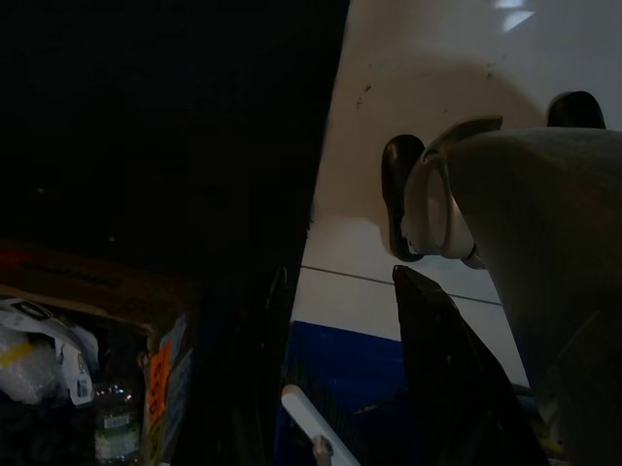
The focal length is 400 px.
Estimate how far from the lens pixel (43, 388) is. 444 millimetres
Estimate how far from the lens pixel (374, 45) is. 532 millimetres
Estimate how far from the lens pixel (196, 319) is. 557 millimetres
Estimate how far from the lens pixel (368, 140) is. 563 millimetres
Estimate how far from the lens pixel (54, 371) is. 452 millimetres
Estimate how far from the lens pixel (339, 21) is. 527 millimetres
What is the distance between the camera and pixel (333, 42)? 533 millimetres
